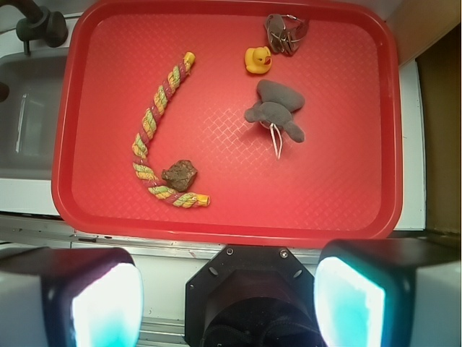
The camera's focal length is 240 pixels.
I need the width of the rock at 180,175. Reply in plain English.
Width-wise, the rock at 180,175 comes in at 3.6 centimeters.
How wide does the yellow rubber duck at 258,59 measure? Reply in plain English.
The physical width of the yellow rubber duck at 258,59 comes out to 3.3 centimeters.
